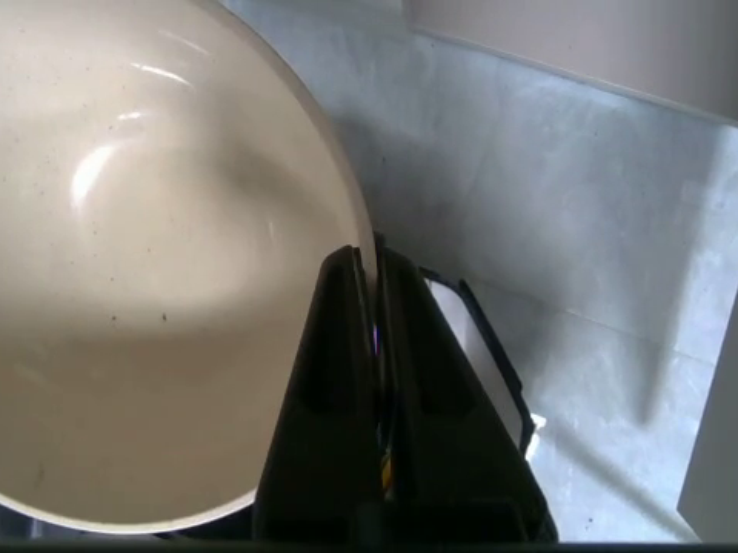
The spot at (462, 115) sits 68.1 centimeters from the camera.
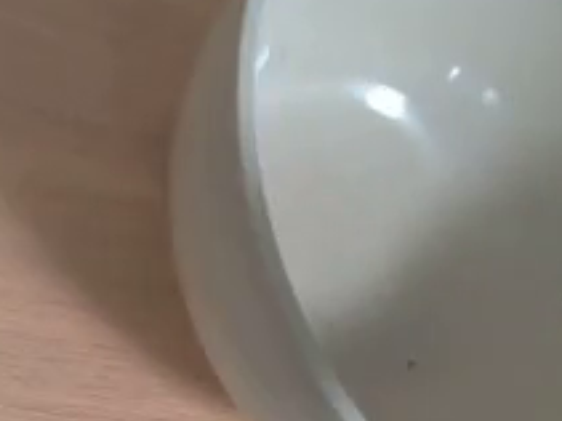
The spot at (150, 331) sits 17.5 centimeters from the camera.
